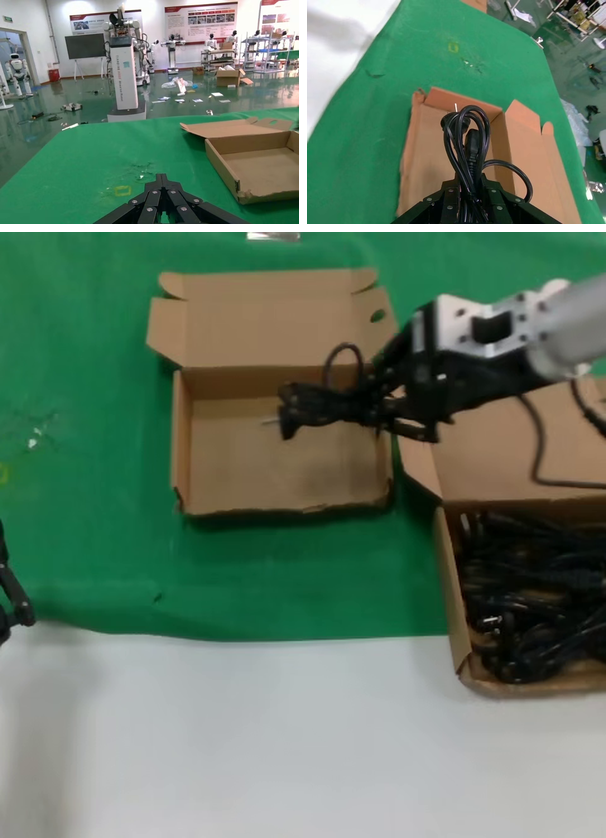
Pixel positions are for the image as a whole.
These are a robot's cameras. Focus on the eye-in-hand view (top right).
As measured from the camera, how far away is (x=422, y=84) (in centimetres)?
42.9

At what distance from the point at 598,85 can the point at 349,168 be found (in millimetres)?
3923

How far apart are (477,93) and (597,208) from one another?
1.419 ft

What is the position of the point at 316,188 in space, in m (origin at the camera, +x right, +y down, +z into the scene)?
(-0.197, 0.105, 0.252)

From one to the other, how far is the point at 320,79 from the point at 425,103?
0.198 m

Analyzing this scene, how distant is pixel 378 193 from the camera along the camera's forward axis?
0.929 feet

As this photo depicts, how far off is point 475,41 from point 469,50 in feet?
0.200

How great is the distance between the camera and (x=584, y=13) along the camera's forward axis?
3669 millimetres

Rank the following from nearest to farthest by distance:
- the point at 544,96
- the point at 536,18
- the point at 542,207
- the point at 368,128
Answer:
the point at 368,128 → the point at 542,207 → the point at 544,96 → the point at 536,18

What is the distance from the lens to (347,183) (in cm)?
27.1

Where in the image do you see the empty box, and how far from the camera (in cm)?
(423, 158), 34.0 cm

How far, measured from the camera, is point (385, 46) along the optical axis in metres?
0.402

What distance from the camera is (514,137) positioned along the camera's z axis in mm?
408

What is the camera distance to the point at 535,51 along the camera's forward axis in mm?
779

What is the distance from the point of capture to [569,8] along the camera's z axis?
3.876 meters

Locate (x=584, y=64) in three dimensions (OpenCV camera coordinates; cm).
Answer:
(237.3, -91.8, 338.9)

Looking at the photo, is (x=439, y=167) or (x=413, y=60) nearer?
(x=439, y=167)

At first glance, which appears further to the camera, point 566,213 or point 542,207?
point 566,213
